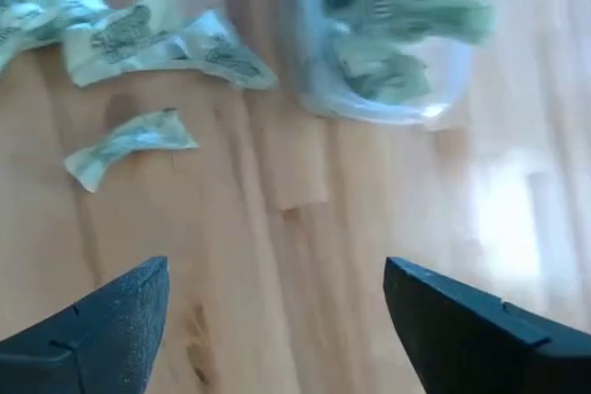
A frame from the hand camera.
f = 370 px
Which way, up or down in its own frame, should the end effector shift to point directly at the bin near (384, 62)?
up
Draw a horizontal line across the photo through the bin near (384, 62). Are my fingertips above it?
no
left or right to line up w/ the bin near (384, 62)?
right
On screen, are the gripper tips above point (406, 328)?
yes
